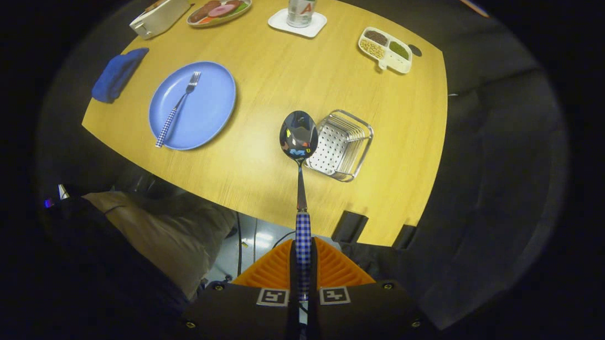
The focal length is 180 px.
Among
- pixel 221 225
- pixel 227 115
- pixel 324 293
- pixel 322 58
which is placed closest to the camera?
pixel 324 293

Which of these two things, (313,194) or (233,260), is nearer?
(313,194)

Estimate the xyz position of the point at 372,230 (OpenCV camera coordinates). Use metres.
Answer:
(0.158, 0.158, 0.371)

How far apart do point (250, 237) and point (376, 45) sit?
1226mm

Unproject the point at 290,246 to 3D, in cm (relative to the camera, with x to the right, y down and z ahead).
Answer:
(-0.9, 6.4, 12.1)

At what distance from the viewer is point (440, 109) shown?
0.373 m

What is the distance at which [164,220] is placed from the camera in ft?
1.069

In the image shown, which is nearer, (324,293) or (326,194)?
(324,293)

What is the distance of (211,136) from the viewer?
28.8cm

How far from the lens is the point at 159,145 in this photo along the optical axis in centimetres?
26.2

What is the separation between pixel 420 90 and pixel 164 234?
0.731 meters

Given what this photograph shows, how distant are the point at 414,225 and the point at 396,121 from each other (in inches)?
11.98

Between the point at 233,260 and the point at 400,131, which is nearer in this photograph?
the point at 400,131

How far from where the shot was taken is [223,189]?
0.328 metres

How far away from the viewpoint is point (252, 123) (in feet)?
1.073

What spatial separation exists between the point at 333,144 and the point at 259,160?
145 millimetres

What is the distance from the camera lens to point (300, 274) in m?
0.107

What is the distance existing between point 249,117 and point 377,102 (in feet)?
0.905

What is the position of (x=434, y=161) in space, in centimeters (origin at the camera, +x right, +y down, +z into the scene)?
(34.3, -2.4, 38.1)

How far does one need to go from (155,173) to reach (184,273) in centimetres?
24.8

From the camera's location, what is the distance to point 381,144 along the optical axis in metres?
0.360

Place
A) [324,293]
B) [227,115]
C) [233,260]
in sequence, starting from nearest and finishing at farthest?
[324,293] → [227,115] → [233,260]

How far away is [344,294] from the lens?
6.1 centimetres
